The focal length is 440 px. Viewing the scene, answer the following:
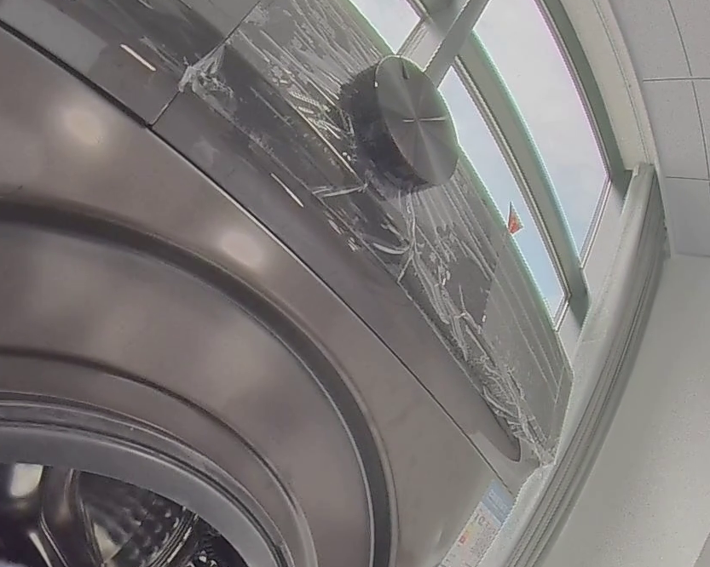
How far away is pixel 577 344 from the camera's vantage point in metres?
2.111

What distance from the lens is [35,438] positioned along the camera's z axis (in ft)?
0.379

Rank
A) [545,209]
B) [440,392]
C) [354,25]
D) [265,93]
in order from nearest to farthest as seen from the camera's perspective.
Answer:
[265,93] → [354,25] → [440,392] → [545,209]

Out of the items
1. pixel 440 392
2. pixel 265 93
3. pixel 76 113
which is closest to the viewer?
pixel 76 113

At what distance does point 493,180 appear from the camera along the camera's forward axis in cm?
168.6

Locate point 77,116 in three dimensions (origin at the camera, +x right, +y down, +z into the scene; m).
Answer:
(-0.082, -0.059, 0.124)

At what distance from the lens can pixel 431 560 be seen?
27.5 cm

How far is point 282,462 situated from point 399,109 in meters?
0.164

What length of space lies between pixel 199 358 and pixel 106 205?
68 mm

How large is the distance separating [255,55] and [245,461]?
16.3cm

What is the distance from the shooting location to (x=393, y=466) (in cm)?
23.3

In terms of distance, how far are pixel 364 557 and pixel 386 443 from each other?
0.249 ft

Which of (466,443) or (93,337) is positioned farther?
(466,443)

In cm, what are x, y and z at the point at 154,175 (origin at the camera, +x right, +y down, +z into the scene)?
(-6.4, -3.9, 14.2)

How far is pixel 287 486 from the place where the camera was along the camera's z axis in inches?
7.70

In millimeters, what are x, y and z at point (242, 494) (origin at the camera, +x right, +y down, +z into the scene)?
(-47, 92, 176)

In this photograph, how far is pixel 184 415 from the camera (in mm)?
161

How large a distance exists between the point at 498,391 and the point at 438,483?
0.224 feet

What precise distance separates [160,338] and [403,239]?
0.115 meters

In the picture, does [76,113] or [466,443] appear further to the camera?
[466,443]

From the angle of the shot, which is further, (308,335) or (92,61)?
(308,335)

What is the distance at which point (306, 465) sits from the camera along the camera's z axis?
20.1cm

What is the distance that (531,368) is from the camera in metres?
0.313
